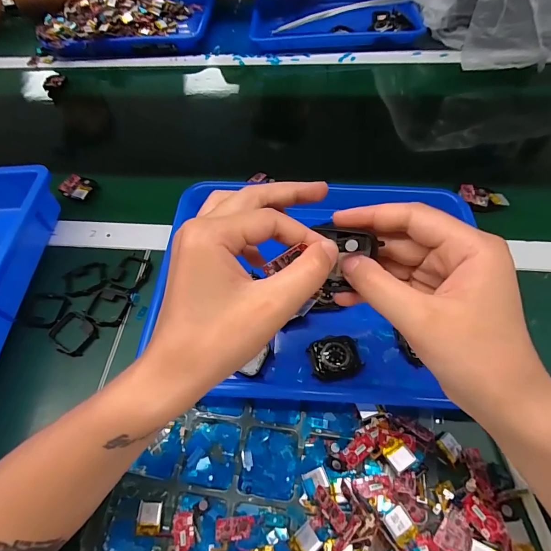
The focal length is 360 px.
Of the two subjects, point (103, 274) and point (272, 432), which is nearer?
point (272, 432)

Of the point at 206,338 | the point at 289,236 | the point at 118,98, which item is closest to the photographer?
the point at 206,338

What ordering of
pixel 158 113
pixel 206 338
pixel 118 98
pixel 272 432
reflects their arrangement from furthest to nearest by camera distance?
pixel 158 113 → pixel 118 98 → pixel 272 432 → pixel 206 338

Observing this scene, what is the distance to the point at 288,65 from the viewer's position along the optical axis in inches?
25.48

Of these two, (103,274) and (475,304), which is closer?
(475,304)

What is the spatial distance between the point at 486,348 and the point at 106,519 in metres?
0.30

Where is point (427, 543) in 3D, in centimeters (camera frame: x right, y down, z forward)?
(10.7, 18.9, 26.2)

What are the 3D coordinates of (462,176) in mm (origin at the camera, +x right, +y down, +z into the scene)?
(914, -488, 1749)

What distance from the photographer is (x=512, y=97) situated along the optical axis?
0.58 meters

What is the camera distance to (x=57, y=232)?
0.44m

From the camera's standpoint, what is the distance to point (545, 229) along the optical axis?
1.68 metres

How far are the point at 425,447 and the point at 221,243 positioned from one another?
23.4 cm

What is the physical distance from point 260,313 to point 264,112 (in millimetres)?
997

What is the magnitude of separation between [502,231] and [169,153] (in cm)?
168.9

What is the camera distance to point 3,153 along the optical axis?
100.1 centimetres

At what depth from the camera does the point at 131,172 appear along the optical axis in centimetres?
159.5

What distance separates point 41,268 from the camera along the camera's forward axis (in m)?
0.42

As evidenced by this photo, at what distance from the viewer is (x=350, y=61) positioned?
63.2cm

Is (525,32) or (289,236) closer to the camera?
(289,236)

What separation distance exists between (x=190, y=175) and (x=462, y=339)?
1.79 meters

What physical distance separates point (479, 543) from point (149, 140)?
172.0cm

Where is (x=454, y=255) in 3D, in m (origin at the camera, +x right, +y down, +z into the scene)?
(0.088, -0.010, 0.178)

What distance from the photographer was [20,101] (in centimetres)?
102.1
